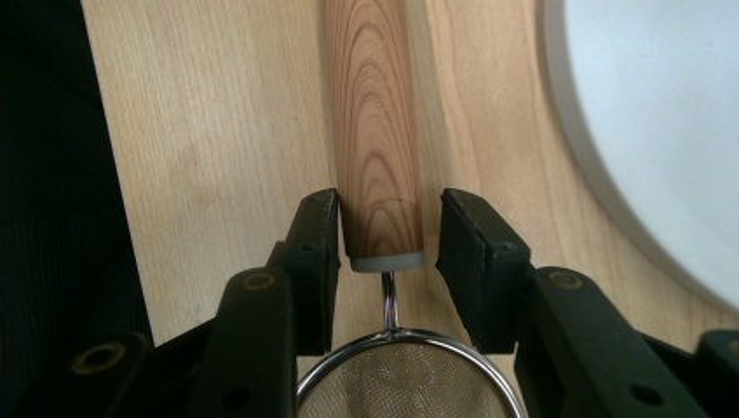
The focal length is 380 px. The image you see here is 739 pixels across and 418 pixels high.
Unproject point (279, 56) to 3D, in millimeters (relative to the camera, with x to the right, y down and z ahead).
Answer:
(-28, -48, 119)

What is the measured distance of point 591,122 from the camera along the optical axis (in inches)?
4.01

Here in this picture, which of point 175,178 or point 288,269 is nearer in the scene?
point 288,269

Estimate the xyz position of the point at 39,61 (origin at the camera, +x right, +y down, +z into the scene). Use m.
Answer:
(-0.160, -0.072, 0.183)

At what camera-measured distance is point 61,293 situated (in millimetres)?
171

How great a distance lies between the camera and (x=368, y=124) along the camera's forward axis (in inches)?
3.32

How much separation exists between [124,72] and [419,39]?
0.096 m

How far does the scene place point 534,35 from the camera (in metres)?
0.112

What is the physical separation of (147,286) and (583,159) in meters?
0.146

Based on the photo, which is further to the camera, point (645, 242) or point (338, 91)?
point (645, 242)

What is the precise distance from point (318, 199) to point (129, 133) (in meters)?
0.078

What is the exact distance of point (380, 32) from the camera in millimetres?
83

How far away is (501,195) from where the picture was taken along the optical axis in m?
0.116

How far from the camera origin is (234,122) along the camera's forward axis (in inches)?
4.80

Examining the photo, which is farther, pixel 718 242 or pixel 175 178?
pixel 175 178

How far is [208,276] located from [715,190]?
0.152 metres

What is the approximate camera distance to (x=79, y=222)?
0.591ft

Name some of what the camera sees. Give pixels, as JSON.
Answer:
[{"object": "small mesh strainer", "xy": [377, 131]}]
